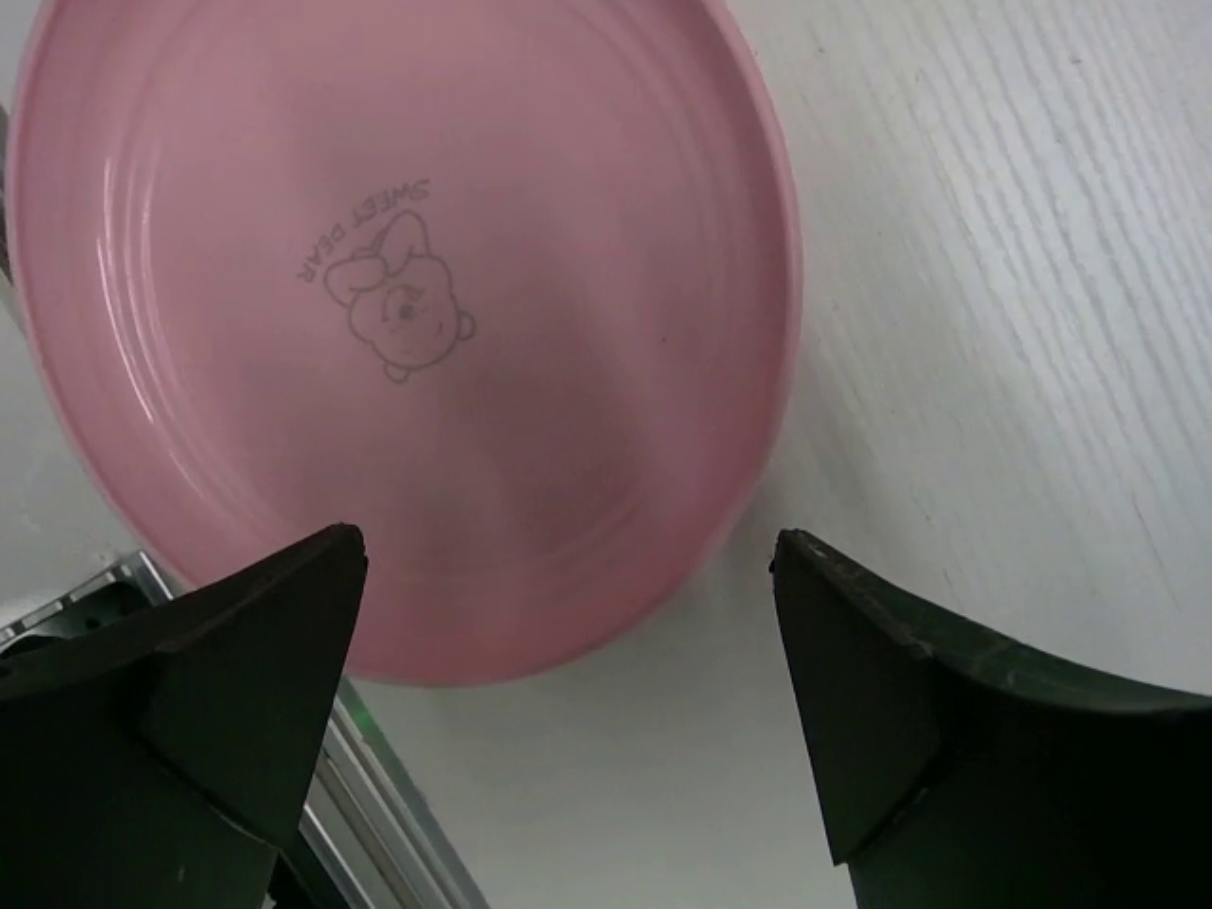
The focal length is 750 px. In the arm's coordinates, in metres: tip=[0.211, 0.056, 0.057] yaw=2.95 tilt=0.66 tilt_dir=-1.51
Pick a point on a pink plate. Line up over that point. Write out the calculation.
Pink plate: at (400, 322)
Spot straight below the gripper: (605, 484)
Offset right in the image ≈ -0.056 m
Offset up in the image ≈ 0.040 m
Image right, in the arm's axes = (cos(yaw), sin(yaw)) = (cos(2.95), sin(2.95)) = (-0.982, 0.190)
Image up, in the arm's axes = (-sin(yaw), cos(yaw)) = (-0.190, -0.982)
Move = offset right × image right + offset up × image up = -0.056 × (-0.982, 0.190) + 0.040 × (-0.190, -0.982) = (0.047, -0.050) m
Target = tip + move = (0.211, 0.056) + (0.047, -0.050) = (0.258, 0.006) m
Length of the move = √(0.047² + (-0.050)²) = 0.069 m
Already lined up (within 0.02 m)? 0.069 ≥ 0.02, so no
